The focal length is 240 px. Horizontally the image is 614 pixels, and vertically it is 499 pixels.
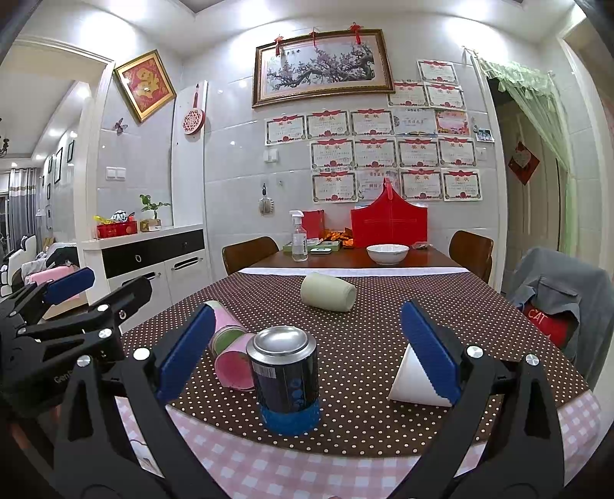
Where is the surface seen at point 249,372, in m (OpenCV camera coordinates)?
(-0.080, 0.182, 0.275)

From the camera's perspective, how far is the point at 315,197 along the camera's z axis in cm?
147.2

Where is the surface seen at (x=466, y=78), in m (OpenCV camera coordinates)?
(1.101, -1.105, 1.088)

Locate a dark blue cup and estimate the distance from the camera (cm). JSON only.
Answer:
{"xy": [286, 378], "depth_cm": 17.5}

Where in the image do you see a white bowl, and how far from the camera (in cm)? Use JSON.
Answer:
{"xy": [387, 254], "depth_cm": 83.1}

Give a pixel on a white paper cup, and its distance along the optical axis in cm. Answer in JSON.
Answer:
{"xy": [413, 380], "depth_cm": 19.6}

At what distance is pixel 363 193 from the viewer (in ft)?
4.587

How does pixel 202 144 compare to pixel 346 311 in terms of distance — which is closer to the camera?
pixel 346 311

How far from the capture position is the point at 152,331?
39.2 centimetres

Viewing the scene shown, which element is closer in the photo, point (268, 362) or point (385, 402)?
point (268, 362)

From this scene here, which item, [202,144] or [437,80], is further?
[202,144]

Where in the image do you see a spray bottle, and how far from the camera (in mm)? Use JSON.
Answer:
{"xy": [299, 238], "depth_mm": 1022}

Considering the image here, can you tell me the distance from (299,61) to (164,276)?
5.606 feet

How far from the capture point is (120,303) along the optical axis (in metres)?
0.102

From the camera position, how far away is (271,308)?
0.532 metres

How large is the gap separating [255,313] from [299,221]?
56.7 centimetres

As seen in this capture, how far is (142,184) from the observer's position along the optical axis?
1.395 m

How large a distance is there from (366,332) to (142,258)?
125.4 cm

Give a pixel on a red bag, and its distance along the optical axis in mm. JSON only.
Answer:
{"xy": [388, 225], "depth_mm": 1193}

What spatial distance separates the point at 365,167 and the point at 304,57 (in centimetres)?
93.4

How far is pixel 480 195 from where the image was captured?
120.9 centimetres

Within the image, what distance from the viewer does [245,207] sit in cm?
159.4
